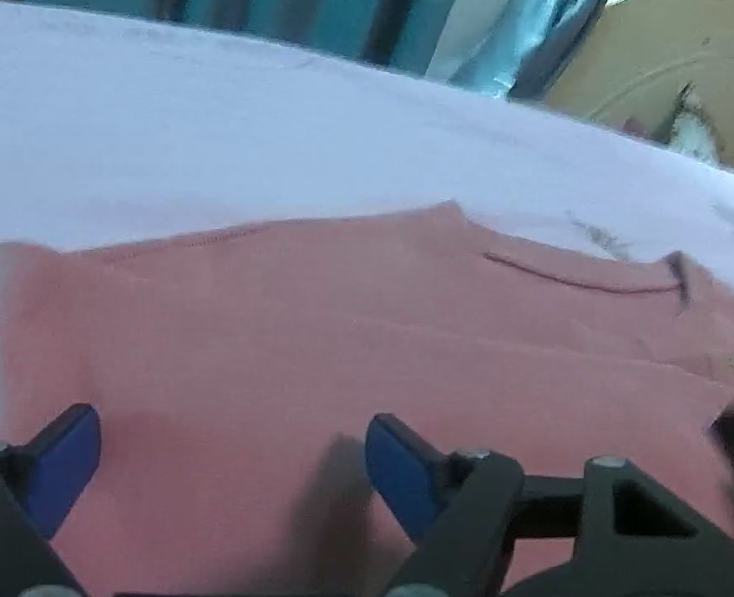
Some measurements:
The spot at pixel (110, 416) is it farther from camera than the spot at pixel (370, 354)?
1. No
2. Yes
1

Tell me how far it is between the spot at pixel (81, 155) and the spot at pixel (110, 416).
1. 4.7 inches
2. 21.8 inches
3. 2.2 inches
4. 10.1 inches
1

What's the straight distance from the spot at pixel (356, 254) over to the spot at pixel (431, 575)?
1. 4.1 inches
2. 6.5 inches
2

